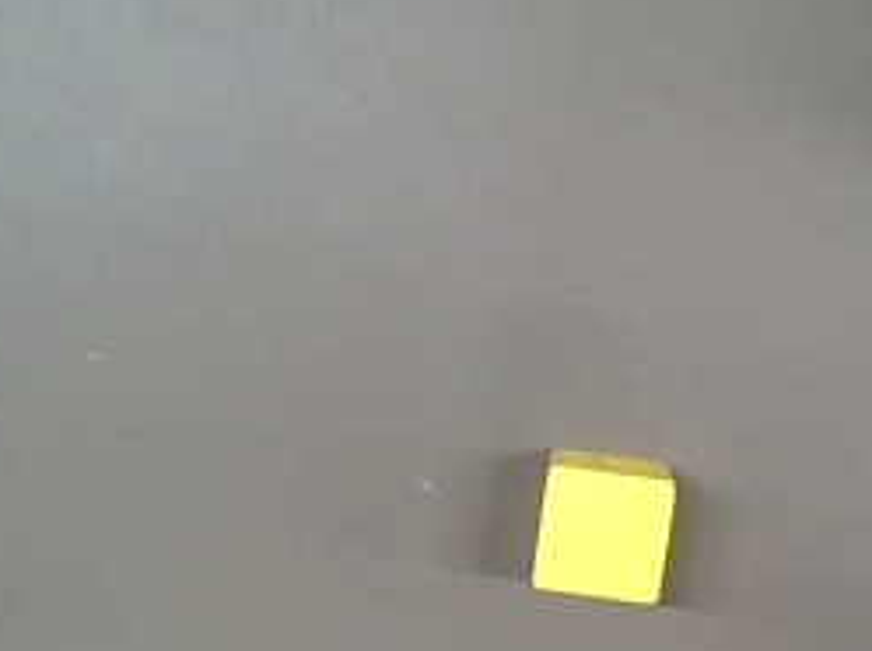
The real width of the yellow block is roughly 0.050 meters.
The camera depth at the yellow block is 0.523 meters.
